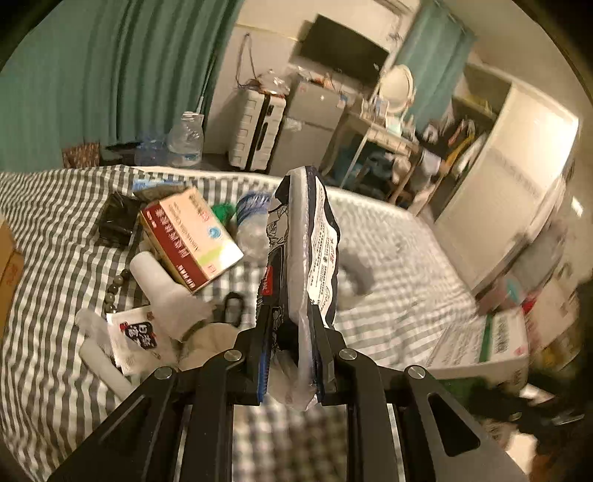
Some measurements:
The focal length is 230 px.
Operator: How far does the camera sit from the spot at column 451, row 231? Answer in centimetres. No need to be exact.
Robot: 176 cm
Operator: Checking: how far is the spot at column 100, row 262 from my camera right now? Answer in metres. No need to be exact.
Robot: 0.20 m
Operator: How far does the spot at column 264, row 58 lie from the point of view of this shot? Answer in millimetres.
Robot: 1225 mm
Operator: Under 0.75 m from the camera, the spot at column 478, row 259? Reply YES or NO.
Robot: NO
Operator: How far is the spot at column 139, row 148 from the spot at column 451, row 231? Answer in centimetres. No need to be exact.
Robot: 263 cm
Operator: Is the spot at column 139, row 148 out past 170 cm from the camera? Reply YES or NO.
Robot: NO
